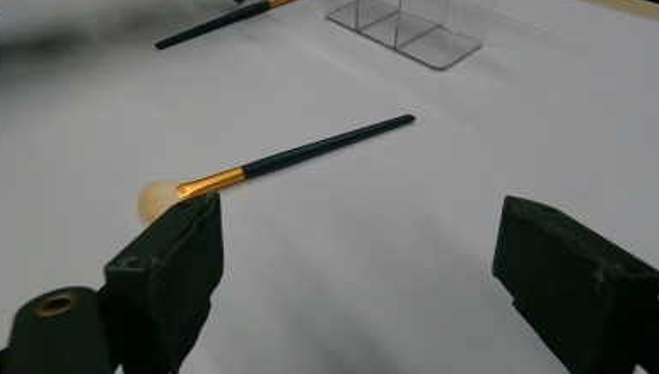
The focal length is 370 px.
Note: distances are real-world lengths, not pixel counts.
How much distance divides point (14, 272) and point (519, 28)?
0.379m

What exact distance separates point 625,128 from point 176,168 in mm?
268

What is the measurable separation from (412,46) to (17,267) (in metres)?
0.277

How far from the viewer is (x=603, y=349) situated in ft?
0.225

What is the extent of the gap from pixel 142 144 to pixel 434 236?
0.182 metres

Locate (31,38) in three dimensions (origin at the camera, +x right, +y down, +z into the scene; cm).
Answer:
(-27.0, -13.5, 32.8)

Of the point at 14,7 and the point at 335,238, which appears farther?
the point at 14,7

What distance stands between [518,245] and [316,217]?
111 millimetres

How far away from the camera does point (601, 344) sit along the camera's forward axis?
0.068 meters

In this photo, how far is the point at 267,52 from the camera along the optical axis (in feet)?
0.972

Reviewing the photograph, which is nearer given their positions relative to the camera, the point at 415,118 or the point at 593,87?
the point at 415,118

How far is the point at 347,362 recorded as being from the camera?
14.1cm

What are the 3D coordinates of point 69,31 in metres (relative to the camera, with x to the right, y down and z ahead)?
(-0.240, -0.143, 0.334)

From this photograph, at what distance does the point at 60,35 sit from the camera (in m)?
0.332

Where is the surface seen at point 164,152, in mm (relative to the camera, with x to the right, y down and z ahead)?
(-100, -21, 223)

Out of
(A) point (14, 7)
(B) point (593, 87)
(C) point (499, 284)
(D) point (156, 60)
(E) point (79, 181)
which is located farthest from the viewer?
(A) point (14, 7)

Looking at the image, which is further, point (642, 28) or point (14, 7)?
point (14, 7)

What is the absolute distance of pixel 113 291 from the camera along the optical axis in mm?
62

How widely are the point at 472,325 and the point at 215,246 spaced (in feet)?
0.367

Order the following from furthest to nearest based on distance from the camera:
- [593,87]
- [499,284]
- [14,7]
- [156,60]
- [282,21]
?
[14,7] → [282,21] → [156,60] → [593,87] → [499,284]

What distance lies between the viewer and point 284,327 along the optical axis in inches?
5.96

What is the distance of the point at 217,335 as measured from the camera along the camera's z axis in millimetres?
150

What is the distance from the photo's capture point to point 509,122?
0.230 meters
